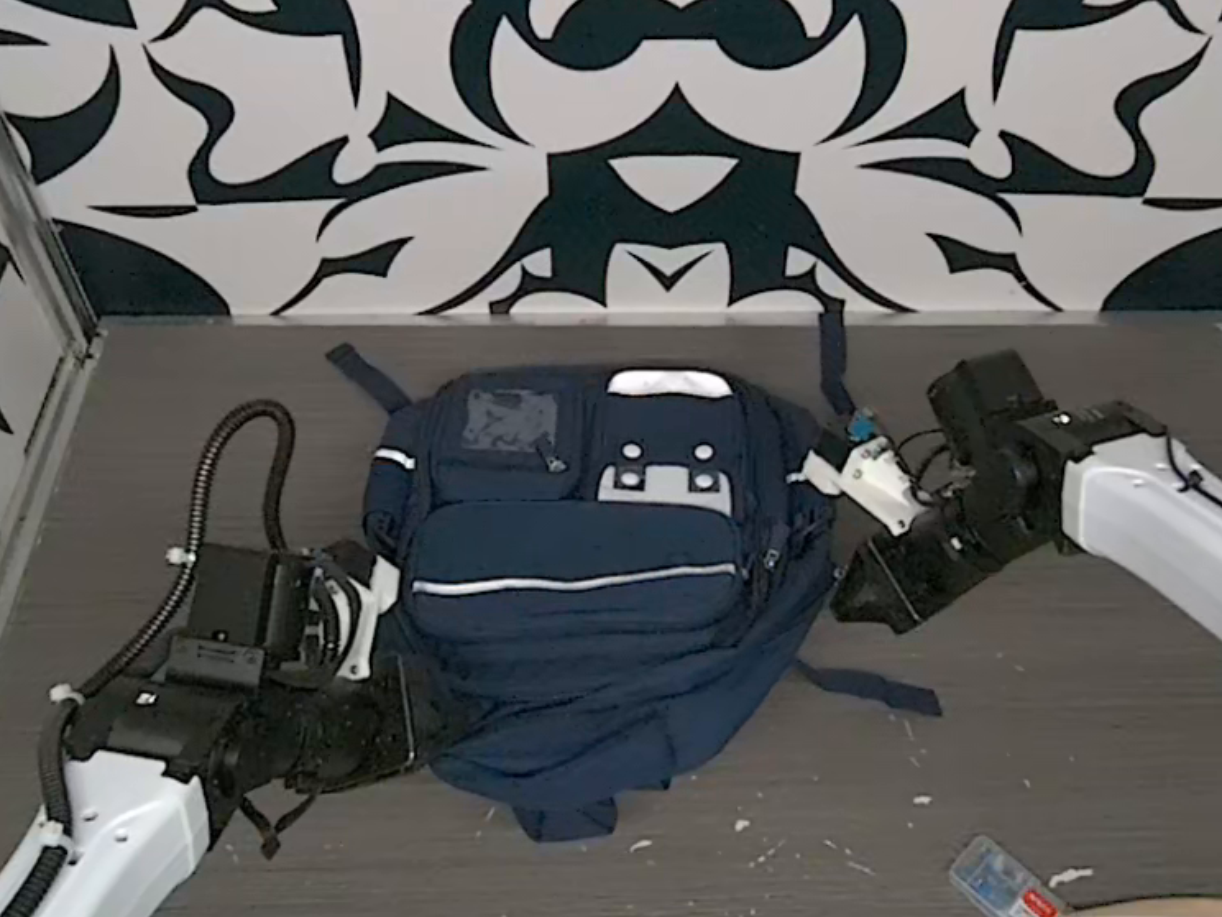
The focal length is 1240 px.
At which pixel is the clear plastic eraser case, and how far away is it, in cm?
(974, 875), 87.5 cm
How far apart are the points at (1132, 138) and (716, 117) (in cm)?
38.3
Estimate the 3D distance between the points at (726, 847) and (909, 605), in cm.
23.5
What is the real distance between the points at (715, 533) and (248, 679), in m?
0.414
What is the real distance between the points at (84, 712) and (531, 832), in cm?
33.7
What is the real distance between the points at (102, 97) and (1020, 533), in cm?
85.2
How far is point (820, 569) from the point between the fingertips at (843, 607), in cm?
4.2
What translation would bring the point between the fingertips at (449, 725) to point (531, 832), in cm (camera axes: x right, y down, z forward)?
5.4, 7.1, 0.1
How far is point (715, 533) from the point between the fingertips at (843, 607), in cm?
11.1
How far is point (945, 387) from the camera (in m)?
0.808
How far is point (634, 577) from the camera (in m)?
0.888
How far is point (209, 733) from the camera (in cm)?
57.5
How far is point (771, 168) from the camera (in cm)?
115.9
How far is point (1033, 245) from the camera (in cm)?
122.8
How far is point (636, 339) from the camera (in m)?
1.238
